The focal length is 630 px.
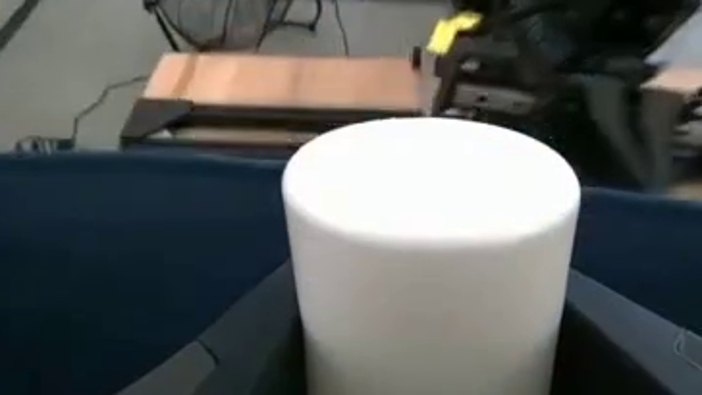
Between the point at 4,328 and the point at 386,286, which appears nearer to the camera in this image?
the point at 386,286

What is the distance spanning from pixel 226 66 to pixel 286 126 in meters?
0.131

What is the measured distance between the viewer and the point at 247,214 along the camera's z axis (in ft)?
0.830

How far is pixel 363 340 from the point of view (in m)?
0.077

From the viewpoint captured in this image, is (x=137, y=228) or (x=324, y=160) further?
(x=137, y=228)

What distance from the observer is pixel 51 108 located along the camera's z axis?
74.20 inches

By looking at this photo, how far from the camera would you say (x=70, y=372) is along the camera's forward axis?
0.329 metres

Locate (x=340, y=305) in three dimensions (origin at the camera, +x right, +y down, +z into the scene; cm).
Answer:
(-0.1, 1.3, 7.7)

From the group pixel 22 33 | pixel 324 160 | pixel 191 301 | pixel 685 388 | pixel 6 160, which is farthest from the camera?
pixel 22 33

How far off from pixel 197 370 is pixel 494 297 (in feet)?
0.113

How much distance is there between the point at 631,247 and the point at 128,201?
20.2 cm

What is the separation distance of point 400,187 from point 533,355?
27mm

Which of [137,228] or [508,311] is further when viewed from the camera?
[137,228]

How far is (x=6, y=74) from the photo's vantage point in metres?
1.993

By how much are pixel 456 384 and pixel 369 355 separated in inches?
0.44

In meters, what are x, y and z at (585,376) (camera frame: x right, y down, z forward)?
(0.031, 0.024, 0.083)

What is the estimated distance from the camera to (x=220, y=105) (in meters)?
0.606

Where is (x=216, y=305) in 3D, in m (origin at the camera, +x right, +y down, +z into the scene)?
(-0.062, 0.049, 0.291)

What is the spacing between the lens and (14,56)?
2.048m

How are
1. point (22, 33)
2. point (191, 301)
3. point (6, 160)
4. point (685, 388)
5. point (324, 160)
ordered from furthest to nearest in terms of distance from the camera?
point (22, 33) > point (191, 301) > point (6, 160) > point (324, 160) > point (685, 388)

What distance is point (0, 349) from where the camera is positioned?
30.8 cm

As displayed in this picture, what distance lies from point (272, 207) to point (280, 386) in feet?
0.568

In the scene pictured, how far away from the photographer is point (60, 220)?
10.28 inches
